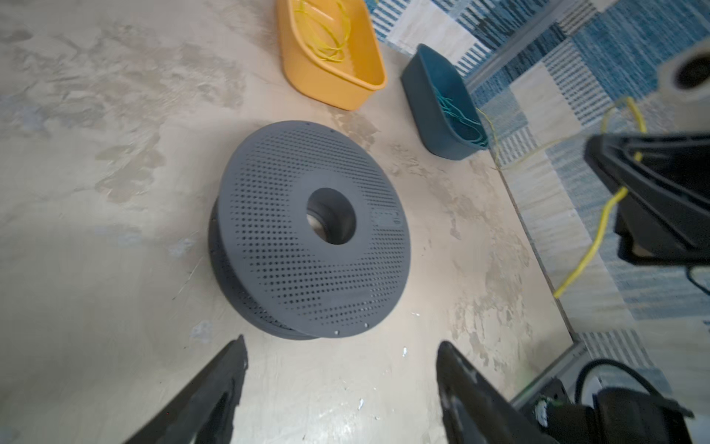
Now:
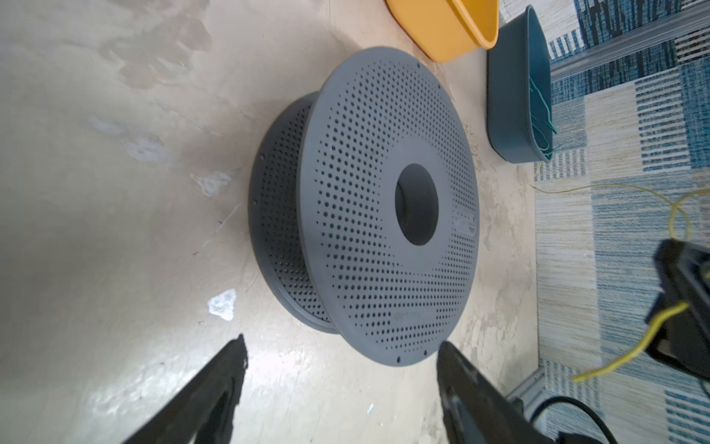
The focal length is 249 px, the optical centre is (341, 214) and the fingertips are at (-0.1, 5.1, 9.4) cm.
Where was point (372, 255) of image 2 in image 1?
[292, 258]
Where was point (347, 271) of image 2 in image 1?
[271, 272]
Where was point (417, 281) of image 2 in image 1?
[343, 270]
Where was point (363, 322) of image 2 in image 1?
[293, 306]
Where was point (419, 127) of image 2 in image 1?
[319, 163]
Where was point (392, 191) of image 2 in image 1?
[302, 211]
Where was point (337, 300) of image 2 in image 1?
[265, 293]
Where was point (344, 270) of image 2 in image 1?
[268, 271]
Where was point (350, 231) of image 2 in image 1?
[268, 245]
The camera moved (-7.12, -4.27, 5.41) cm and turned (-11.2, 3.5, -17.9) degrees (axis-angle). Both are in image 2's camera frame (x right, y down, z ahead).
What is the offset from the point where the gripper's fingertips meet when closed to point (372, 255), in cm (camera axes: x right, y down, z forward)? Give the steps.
Same point in image 1: (292, 258)
Lens distortion: small
Without the rotation = (292, 258) rotated by (11.2, -3.5, 17.9) degrees = (273, 190)
Disparity in x = 273 - 372 = -99 px
Pixels from centre = 273 - 341 = -68 px
Depth = (focal length * move right - pixels from centre * move ahead) / disparity = (249 * (-7.12) - (-68) * 5.41) / (-99) = (-1772.88 - (-367.88)) / (-99) = -1405 / (-99) = 14.2 cm
Right of the camera = (x - centre x) * depth / focal length = (372 - 341) * 14.2 / 249 = 1.8 cm
Down from the camera = (y - centre y) * depth / focal length = (255 - 214) * 14.2 / 249 = 2.3 cm
From the fingertips = (right, down, depth) - fingertips = (1.8, 2.3, 14.2) - (-0.1, 5.1, 9.4) = (1.9, -2.8, 4.8) cm
Between the fingers? no
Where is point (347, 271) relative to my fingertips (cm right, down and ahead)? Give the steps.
Same point in image 1: (271, 272)
Lens distortion: small
Without the rotation = (271, 272) rotated by (11.2, -3.5, 17.9) degrees = (249, 197)
Disparity in x = 249 - 347 = -98 px
Pixels from centre = 249 - 341 = -92 px
Depth = (focal length * move right - pixels from centre * move ahead) / disparity = (249 * (-7.12) - (-92) * 5.41) / (-98) = (-1772.88 - (-497.72)) / (-98) = -1275.16 / (-98) = 13.0 cm
Right of the camera ~ 0.3 cm
Down from the camera ~ 2.8 cm
From the fingertips = (right, down, depth) - fingertips = (0.3, 2.8, 13.0) - (-0.1, 5.1, 9.4) = (0.4, -2.3, 3.6) cm
Between the fingers? no
